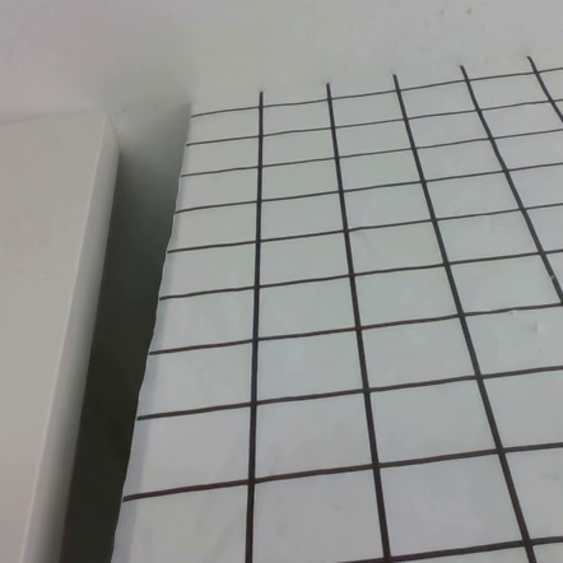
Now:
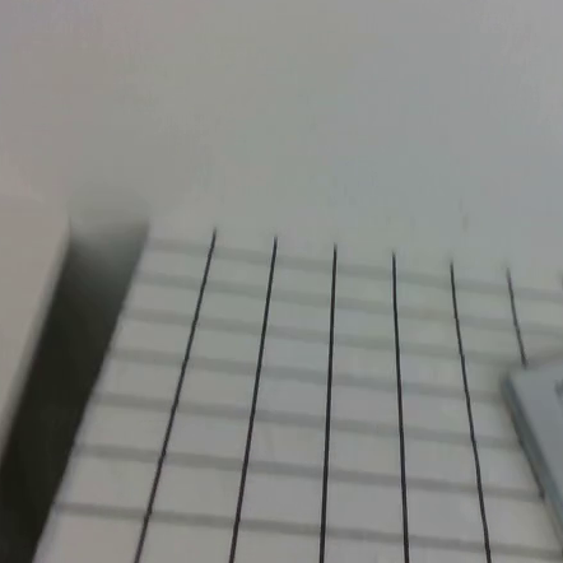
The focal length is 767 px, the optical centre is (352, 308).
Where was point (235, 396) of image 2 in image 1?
[321, 219]
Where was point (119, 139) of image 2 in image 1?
[131, 0]
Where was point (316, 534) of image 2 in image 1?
[454, 317]
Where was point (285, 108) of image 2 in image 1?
out of view
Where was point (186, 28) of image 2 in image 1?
out of view
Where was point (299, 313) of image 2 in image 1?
[373, 139]
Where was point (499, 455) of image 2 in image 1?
out of view
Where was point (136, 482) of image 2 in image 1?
[234, 311]
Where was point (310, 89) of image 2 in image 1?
out of view
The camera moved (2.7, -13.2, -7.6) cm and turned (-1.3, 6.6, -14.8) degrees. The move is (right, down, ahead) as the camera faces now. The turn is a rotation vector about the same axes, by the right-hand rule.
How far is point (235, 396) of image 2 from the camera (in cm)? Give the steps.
Same point in image 1: (321, 219)
Lens distortion: small
Without the rotation = (321, 219) rotated by (1.3, -6.6, 14.8) degrees = (259, 184)
Disparity in y = 184 - 396 = -212 px
Pixels from centre = 184 - 308 = -124 px
Depth = (focal length * move down - pixels from centre * move ahead) / disparity = (767 * (-13.2) - (-124) * (-7.6)) / (-212) = (-10124.4 - 942.4) / (-212) = -11066.8 / (-212) = 52.2 cm
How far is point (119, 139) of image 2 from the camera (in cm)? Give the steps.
Same point in image 1: (131, 0)
Lens distortion: small
Without the rotation = (131, 0) rotated by (1.3, -6.6, 14.8) degrees = (124, -92)
Disparity in y = -92 - 139 = -231 px
Pixels from centre = -92 - 308 = -400 px
Depth = (focal length * move down - pixels from centre * move ahead) / disparity = (767 * (-13.2) - (-400) * (-7.6)) / (-231) = (-10124.4 - 3040) / (-231) = -13164.4 / (-231) = 57.0 cm
